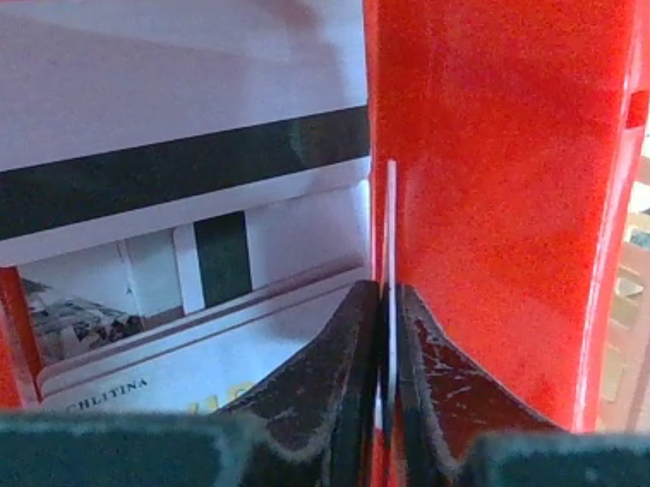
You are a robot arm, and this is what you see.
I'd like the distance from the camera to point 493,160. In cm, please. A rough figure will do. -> 15 cm
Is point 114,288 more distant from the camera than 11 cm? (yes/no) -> Yes
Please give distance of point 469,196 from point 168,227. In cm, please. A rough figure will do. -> 7 cm
